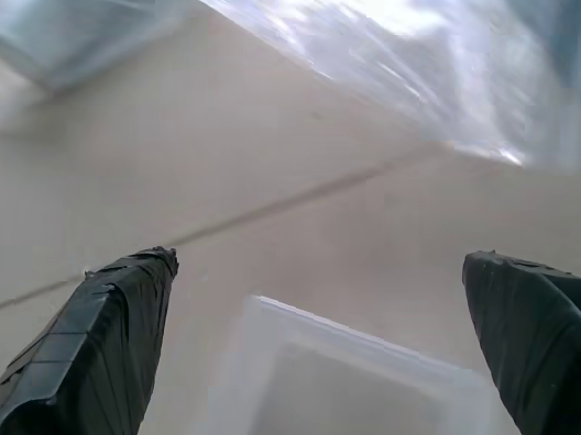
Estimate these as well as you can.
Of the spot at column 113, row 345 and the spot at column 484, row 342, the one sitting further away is the spot at column 484, row 342.
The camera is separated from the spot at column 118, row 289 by 2.8 in.
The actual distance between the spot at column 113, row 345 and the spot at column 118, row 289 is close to 0.4 in.
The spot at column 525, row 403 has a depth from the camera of 3.0 in.
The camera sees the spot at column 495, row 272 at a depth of 3.5 in.
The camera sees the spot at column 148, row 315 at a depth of 3.3 in.
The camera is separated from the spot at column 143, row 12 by 10.3 in.
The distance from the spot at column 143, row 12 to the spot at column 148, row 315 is 9.4 in.
